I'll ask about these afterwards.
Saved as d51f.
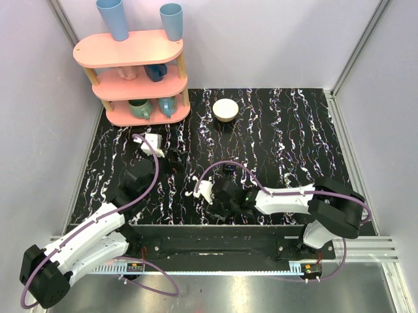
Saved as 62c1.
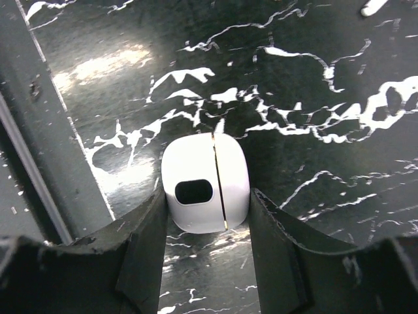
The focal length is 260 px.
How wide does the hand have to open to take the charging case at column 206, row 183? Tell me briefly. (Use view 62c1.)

4.2 cm or so.

